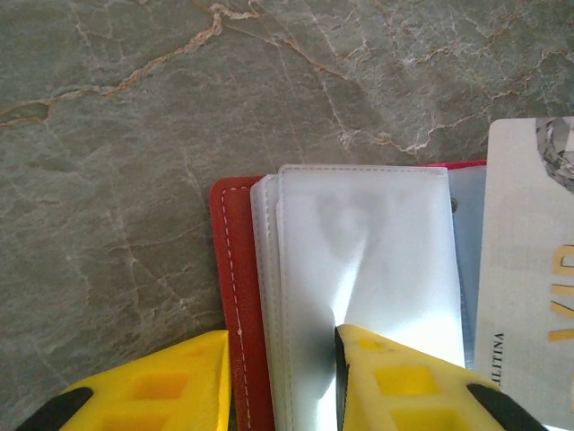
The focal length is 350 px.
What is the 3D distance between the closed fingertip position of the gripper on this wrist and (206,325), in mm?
23

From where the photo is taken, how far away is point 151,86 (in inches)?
3.79

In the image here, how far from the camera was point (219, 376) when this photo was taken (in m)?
0.07

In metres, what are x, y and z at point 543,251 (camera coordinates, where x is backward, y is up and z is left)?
(-0.097, -0.010, -0.073)

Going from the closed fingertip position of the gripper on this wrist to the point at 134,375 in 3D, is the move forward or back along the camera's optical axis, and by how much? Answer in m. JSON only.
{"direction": "back", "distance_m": 0.025}

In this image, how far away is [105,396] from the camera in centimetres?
6.1

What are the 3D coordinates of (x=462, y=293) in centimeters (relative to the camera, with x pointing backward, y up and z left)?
(-11.4, -2.5, -5.8)

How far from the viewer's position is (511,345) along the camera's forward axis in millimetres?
100

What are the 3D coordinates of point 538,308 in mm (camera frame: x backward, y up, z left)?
(-97, -26, -71)

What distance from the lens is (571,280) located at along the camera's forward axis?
0.09m

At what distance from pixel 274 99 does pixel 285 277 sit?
55mm

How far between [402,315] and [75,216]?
9.2 cm

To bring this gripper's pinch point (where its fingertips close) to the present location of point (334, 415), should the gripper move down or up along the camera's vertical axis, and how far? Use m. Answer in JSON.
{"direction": "down", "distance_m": 0.017}

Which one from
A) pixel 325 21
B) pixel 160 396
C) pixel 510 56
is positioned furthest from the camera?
pixel 510 56

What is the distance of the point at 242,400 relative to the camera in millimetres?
91

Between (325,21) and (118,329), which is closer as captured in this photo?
(118,329)

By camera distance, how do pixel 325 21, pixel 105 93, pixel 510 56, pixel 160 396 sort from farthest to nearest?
pixel 510 56 > pixel 325 21 > pixel 105 93 > pixel 160 396

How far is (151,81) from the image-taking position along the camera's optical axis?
0.10 meters

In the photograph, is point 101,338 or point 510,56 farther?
point 510,56

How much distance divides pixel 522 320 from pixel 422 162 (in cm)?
5.7

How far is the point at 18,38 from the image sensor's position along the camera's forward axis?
0.09 meters

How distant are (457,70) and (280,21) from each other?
0.07 metres

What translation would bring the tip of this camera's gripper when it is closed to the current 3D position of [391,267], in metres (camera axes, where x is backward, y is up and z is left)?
(-0.006, 0.020, -0.030)

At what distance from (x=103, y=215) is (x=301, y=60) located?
0.07 m

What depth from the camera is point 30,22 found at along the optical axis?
0.09m

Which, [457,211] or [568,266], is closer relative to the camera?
[568,266]
